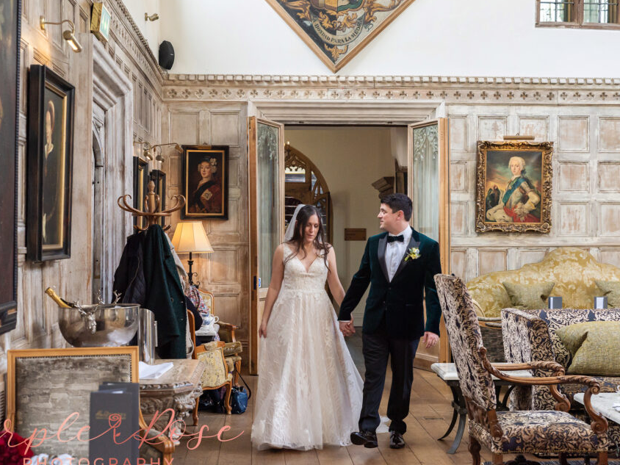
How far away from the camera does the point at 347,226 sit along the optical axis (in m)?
12.9

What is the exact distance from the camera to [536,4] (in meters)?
8.47

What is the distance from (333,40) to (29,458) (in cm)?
647

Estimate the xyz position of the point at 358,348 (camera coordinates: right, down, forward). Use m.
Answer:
(0.69, 1.67, 10.01)

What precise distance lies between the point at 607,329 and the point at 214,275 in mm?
4532

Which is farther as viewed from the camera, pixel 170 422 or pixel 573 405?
pixel 573 405

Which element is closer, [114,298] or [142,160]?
[114,298]

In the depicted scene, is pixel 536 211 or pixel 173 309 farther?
pixel 536 211

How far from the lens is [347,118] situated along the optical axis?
829cm

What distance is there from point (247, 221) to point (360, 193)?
16.3 ft

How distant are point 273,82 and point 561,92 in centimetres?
348

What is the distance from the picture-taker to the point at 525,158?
328 inches

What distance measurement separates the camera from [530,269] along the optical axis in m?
8.11

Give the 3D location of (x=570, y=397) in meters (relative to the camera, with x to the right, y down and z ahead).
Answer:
(1.80, 1.14, 4.81)

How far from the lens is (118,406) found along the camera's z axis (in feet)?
7.43

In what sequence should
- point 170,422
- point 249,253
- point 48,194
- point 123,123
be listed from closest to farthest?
point 170,422 → point 48,194 → point 123,123 → point 249,253

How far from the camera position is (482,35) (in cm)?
838

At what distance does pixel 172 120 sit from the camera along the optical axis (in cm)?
815

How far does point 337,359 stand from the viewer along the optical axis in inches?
198

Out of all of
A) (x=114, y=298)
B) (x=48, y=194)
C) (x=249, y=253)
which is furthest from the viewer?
(x=249, y=253)

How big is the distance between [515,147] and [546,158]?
0.42 m

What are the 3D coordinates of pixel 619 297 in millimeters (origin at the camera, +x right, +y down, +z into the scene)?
(3477, 726, 7812)

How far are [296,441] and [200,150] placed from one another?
427 cm
